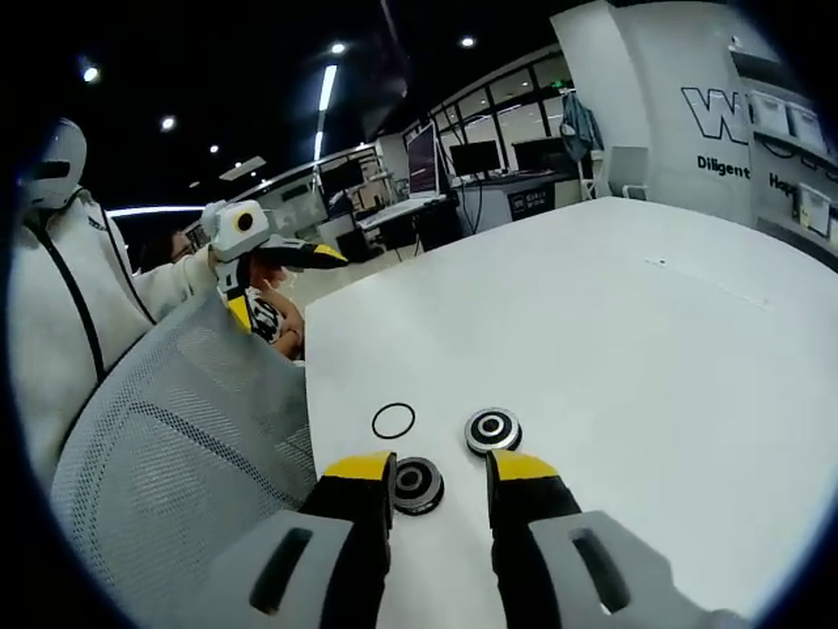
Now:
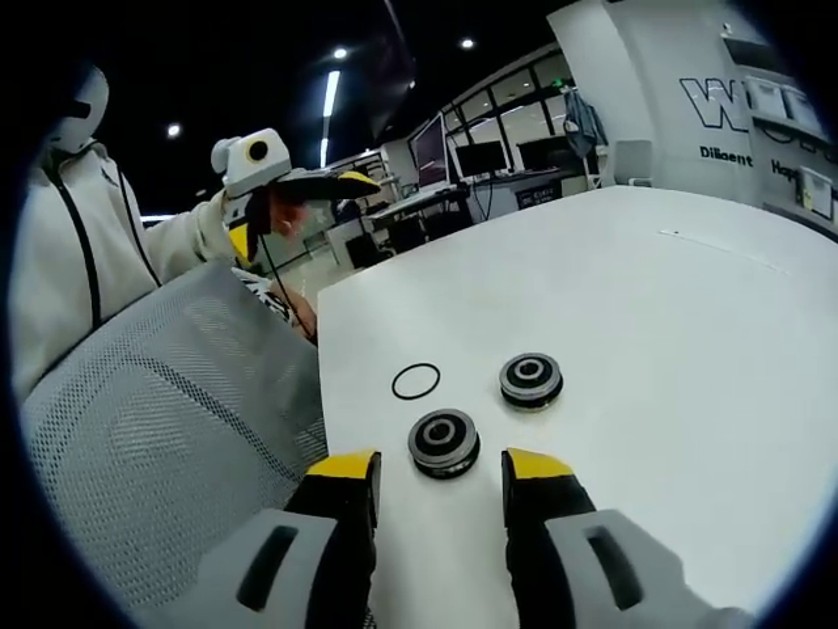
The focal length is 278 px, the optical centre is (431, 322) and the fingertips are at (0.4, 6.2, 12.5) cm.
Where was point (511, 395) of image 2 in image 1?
[474, 449]
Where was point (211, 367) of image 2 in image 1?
[207, 405]
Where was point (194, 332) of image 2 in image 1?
[188, 372]
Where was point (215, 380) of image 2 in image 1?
[211, 417]
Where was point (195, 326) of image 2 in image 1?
[189, 366]
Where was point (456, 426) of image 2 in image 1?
[423, 473]
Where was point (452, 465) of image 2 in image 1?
[422, 505]
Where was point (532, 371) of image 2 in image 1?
[493, 428]
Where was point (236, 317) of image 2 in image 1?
[225, 349]
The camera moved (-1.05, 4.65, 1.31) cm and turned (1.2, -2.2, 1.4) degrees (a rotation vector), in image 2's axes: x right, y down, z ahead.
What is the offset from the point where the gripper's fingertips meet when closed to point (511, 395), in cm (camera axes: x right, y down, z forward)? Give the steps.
Match in image 1: (474, 449)
Lens distortion: too large to triangulate
Estimated depth ≈ 16.9 cm
Right of the camera ≈ 5.1 cm
Down from the camera ≈ 4.7 cm
Offset = (right, down, depth) - fingertips = (5.1, 4.7, 16.9) - (0.4, 6.2, 12.5) = (4.7, -1.5, 4.4) cm
Between the fingers? no
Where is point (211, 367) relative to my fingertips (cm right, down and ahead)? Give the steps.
Match in image 1: (207, 405)
Lens distortion: too large to triangulate
Estimated depth ≈ 17.4 cm
Right of the camera ≈ -18.1 cm
Down from the camera ≈ 3.7 cm
Offset = (right, down, depth) - fingertips = (-18.1, 3.7, 17.4) - (0.4, 6.2, 12.5) = (-18.5, -2.5, 4.9) cm
Between the fingers? no
